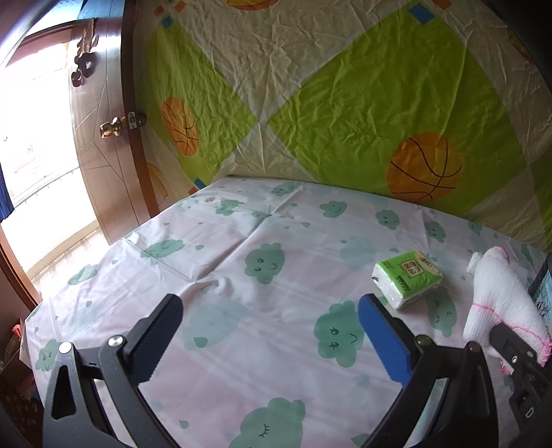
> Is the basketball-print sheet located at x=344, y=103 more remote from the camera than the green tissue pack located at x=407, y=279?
yes
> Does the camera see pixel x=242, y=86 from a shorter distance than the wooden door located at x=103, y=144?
yes
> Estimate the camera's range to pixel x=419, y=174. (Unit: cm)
Roughly 29.2 centimeters.
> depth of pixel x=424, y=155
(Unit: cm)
26.6 centimeters, roughly.
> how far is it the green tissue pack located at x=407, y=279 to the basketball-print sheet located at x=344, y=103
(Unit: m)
roughly 0.286 meters
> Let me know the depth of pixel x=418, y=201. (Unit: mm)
329 millimeters.
